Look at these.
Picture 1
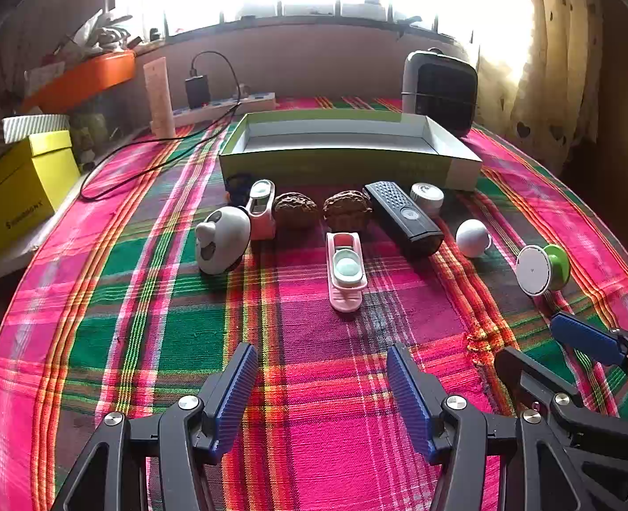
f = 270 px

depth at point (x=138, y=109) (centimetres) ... 50.5
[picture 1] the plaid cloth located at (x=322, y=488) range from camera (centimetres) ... 7.6
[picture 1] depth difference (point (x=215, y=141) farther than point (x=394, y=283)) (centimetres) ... 18.8
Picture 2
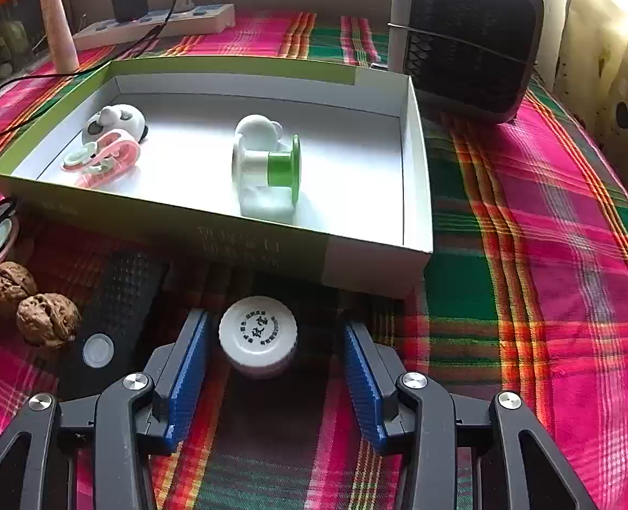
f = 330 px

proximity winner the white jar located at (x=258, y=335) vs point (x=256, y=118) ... white jar located at (x=258, y=335)
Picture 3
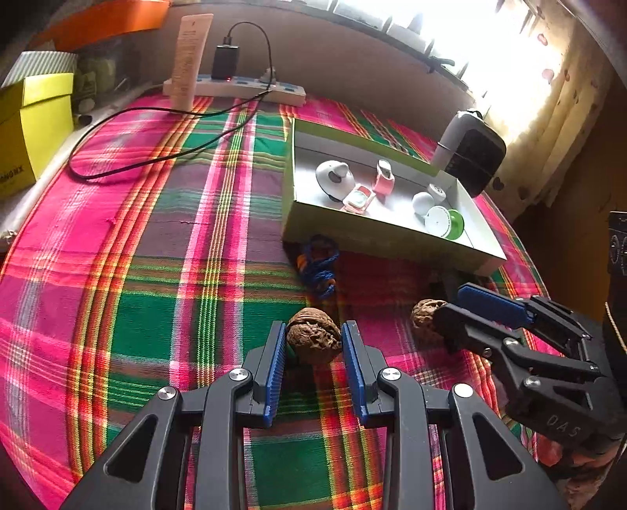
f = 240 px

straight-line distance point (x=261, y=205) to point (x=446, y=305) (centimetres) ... 14.5
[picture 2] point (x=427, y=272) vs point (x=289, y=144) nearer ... point (x=427, y=272)
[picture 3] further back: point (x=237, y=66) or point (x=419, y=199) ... point (x=237, y=66)
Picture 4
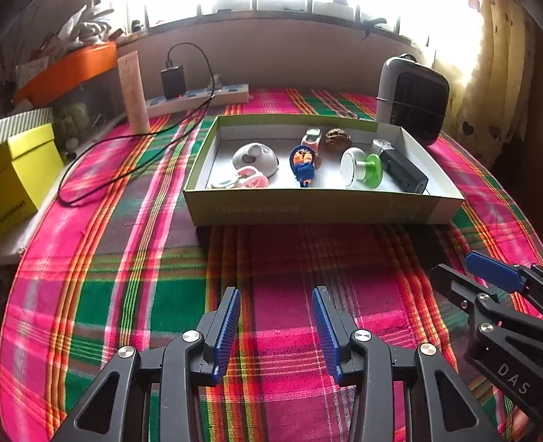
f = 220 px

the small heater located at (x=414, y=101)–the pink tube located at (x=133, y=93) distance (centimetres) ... 41.5
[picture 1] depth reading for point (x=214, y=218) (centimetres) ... 16.3
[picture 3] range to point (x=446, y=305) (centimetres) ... 11.5
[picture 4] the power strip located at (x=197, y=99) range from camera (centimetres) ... 36.7
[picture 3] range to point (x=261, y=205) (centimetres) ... 17.9
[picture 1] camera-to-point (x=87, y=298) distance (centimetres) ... 14.7
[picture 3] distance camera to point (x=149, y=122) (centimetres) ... 21.0
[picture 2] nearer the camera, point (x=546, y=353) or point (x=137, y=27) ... point (x=546, y=353)
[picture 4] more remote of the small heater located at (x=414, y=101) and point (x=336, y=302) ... small heater located at (x=414, y=101)
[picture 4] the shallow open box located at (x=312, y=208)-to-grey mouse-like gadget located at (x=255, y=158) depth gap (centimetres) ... 4.5
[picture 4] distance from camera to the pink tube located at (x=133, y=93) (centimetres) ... 25.9
